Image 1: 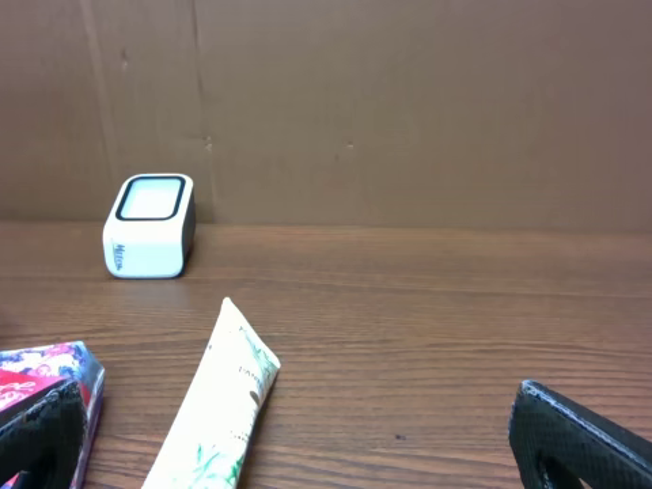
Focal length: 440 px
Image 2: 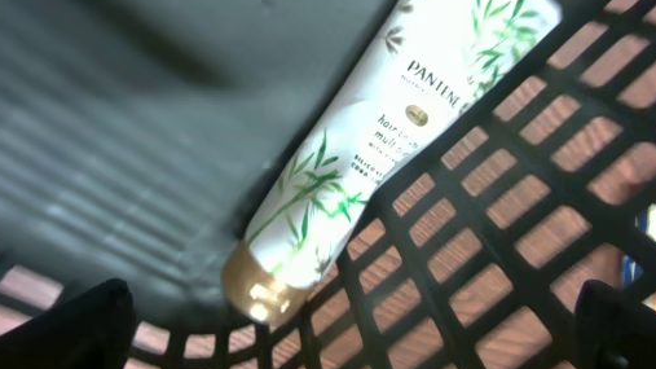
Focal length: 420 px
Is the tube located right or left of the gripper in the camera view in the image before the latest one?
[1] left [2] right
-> 1
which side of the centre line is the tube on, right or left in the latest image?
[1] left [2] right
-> 2
